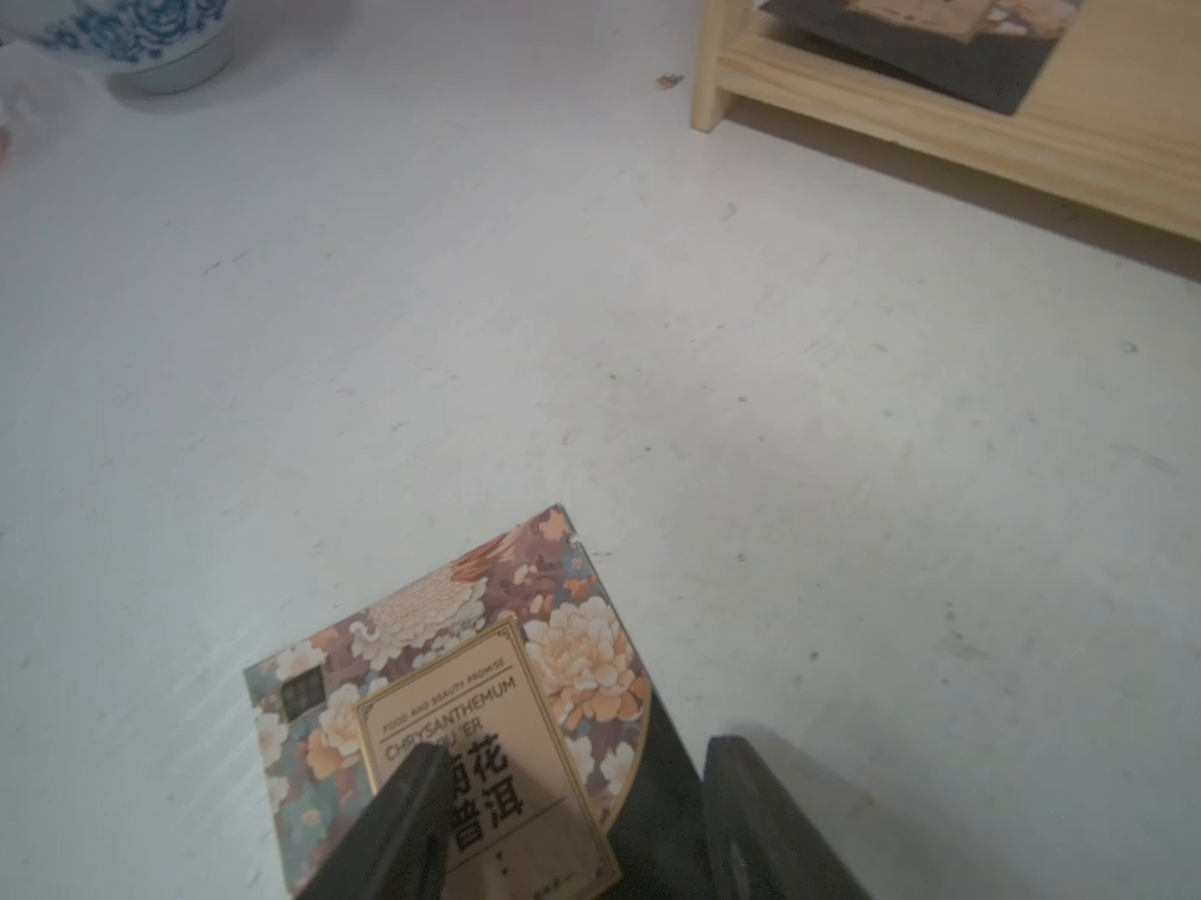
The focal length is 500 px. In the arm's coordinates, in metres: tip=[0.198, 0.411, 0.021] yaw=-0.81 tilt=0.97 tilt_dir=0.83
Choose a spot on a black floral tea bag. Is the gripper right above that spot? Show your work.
Black floral tea bag: pixel (465, 661)
Spot straight below the gripper: (544, 754)
Offset right in the picture ≈ -0.017 m
Offset up in the picture ≈ 0.017 m
Picture right, in the arm's axes = (cos(yaw), sin(yaw)) = (cos(-0.81), sin(-0.81)) = (0.689, -0.724)
Picture up, in the arm's axes = (-sin(yaw), cos(yaw)) = (0.724, 0.689)
Move = offset right × picture right + offset up × picture up = -0.017 × (0.689, -0.724) + 0.017 × (0.724, 0.689) = (0.001, 0.024) m
New position = tip + move = (0.198, 0.411) + (0.001, 0.024) = (0.199, 0.435) m
Distance to move = √(0.001² + 0.024²) = 0.024 m
Lined up (within 0.02 m)? 0.024 ≥ 0.02, so no
